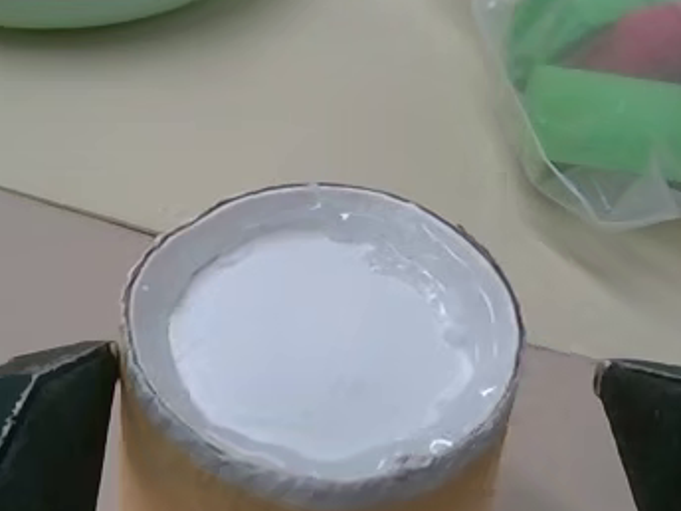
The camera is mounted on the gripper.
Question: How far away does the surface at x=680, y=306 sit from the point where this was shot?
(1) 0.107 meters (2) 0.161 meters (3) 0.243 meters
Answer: 3

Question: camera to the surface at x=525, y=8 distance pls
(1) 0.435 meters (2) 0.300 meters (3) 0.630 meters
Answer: 2

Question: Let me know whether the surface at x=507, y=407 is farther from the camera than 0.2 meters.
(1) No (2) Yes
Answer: 1

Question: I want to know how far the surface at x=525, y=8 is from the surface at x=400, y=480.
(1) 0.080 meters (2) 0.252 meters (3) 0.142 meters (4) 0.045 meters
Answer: 2

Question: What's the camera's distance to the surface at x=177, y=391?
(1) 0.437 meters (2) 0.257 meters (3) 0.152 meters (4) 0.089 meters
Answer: 4

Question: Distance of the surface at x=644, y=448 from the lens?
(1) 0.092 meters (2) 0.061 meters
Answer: 1

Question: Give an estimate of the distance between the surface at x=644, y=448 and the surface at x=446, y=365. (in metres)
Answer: 0.025 meters

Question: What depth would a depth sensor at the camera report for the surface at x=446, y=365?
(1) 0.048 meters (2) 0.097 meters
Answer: 2

